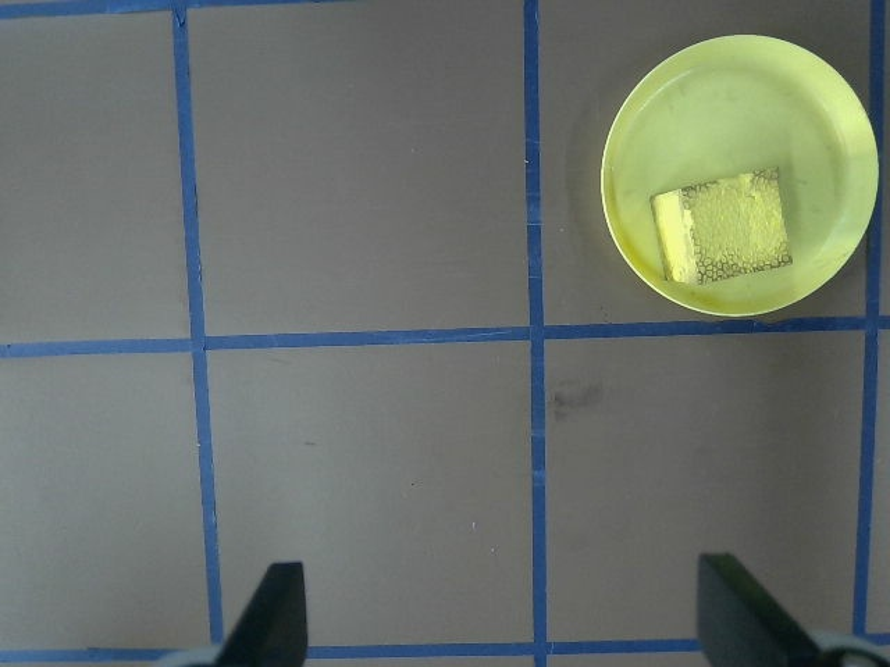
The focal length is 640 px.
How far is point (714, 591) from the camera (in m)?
0.136
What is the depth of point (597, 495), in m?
0.468
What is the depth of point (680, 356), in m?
0.456
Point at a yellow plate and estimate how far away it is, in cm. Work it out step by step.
Location: (733, 104)
Edges: (739, 35), (739, 314)
Span in the image = 314 − 35 = 279 px
Actual span ≈ 18.4 cm
Distance = focal length × actual span / span in the image = 640 × 18.4 / 279 = 42.2 cm
